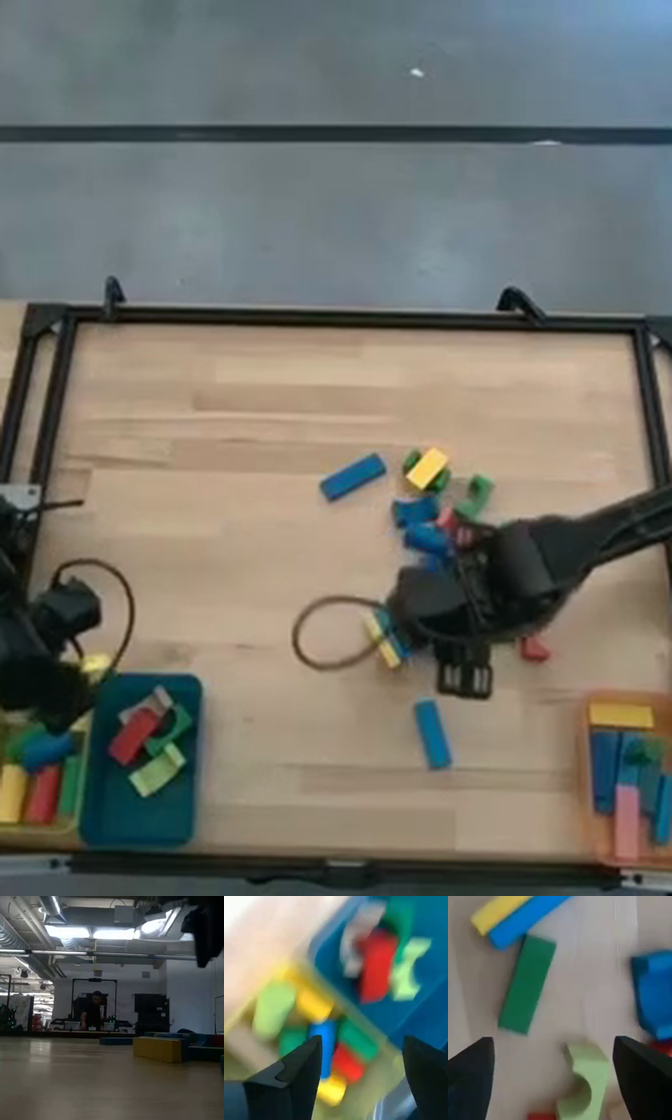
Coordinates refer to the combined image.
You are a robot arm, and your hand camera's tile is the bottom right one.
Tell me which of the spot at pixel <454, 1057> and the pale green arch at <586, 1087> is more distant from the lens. the pale green arch at <586, 1087>
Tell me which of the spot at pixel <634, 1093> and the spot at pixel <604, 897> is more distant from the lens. the spot at pixel <604, 897>
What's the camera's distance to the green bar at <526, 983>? 211 mm
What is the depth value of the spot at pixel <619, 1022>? 245 mm
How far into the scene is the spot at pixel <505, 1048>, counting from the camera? 235 mm
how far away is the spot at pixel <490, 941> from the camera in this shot 213 mm
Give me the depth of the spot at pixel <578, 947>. 225 mm
